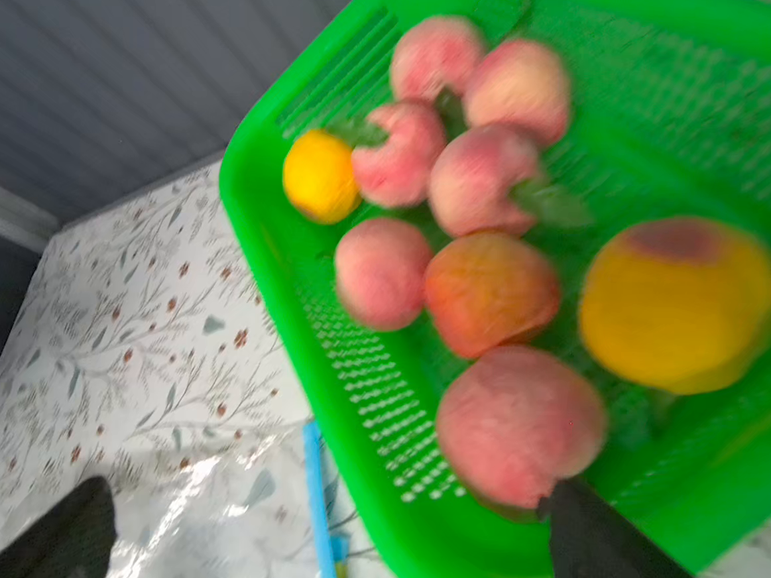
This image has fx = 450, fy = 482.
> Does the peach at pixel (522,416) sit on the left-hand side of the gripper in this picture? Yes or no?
No
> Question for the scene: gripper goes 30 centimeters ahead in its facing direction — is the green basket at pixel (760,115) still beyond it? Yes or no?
No
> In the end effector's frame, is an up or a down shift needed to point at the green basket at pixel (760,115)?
You'd move up.
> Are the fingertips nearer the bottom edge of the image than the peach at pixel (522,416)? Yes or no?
Yes.
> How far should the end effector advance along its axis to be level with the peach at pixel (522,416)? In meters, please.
Still 0.083 meters.
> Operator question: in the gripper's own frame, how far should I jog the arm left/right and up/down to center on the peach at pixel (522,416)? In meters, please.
Move the gripper 0.081 meters right and 0.062 meters down.
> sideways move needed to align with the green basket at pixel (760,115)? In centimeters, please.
19.6 centimeters right.
